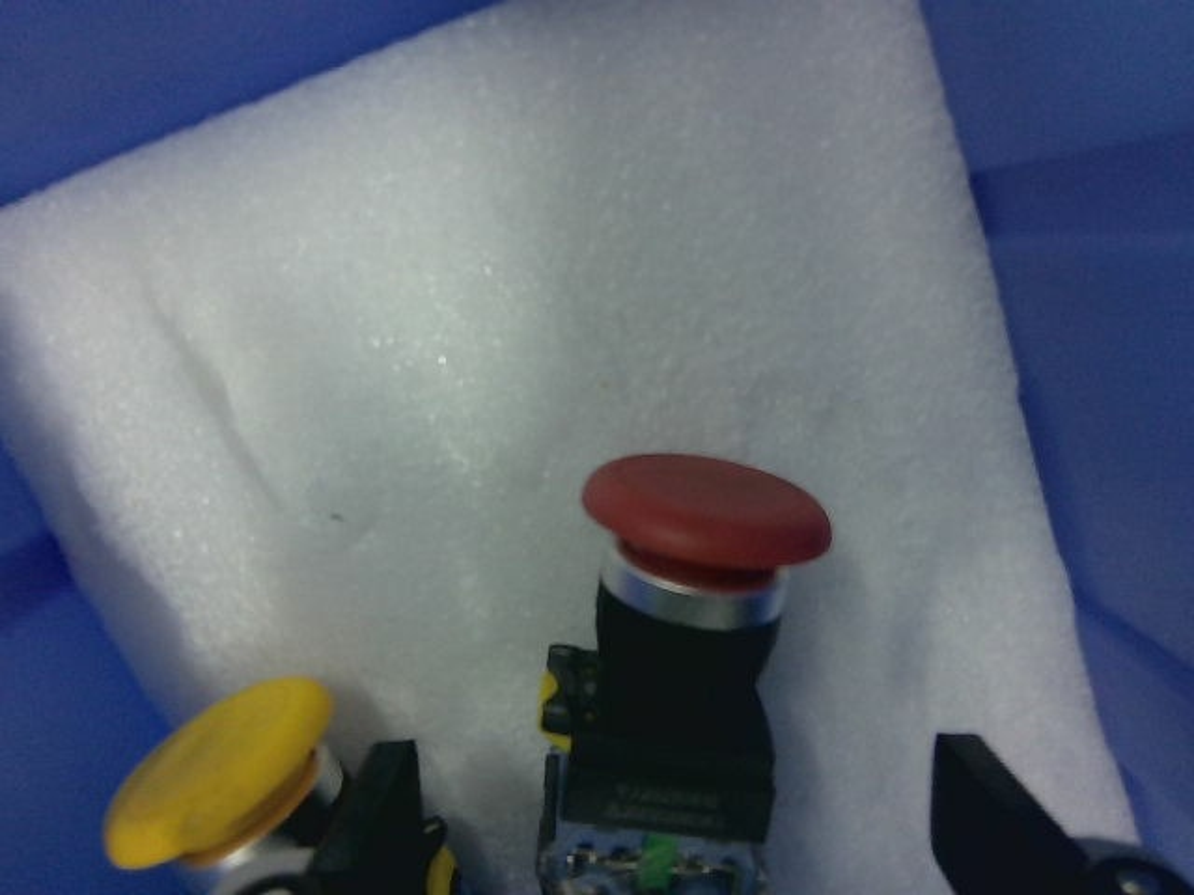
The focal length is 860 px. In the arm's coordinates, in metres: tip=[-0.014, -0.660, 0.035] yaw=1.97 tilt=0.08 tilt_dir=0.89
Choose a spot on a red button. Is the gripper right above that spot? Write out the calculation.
Red button: at (678, 508)
Going straight down, the gripper lands at: (669, 760)
Gap right in the image ≈ -0.001 m
Gap up in the image ≈ 0.054 m
Image right, in the arm's axes = (cos(yaw), sin(yaw)) = (cos(1.97), sin(1.97)) = (-0.389, 0.921)
Image up, in the arm's axes = (-sin(yaw), cos(yaw)) = (-0.921, -0.389)
Move = gap right × image right + gap up × image up = -0.001 × (-0.389, 0.921) + 0.054 × (-0.921, -0.389) = (-0.049, -0.022) m
Target = tip + move = (-0.014, -0.660) + (-0.049, -0.022) = (-0.063, -0.682) m
Length of the move = √((-0.049)² + (-0.022)²) = 0.054 m
Lined up (within 0.02 m)? 0.054 ≥ 0.02, so no
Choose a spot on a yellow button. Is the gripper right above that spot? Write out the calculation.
Yellow button: at (226, 769)
Going straight down, the gripper lands at: (669, 760)
Gap right in the image ≈ -0.071 m
Gap up in the image ≈ 0.015 m
Image right, in the arm's axes = (cos(yaw), sin(yaw)) = (cos(1.97), sin(1.97)) = (-0.389, 0.921)
Image up, in the arm's axes = (-sin(yaw), cos(yaw)) = (-0.921, -0.389)
Move = gap right × image right + gap up × image up = -0.071 × (-0.389, 0.921) + 0.015 × (-0.921, -0.389) = (0.014, -0.071) m
Target = tip + move = (-0.014, -0.660) + (0.014, -0.071) = (0.000, -0.731) m
Length of the move = √(0.014² + (-0.071)²) = 0.072 m
Lined up (within 0.02 m)? 0.072 ≥ 0.02, so no
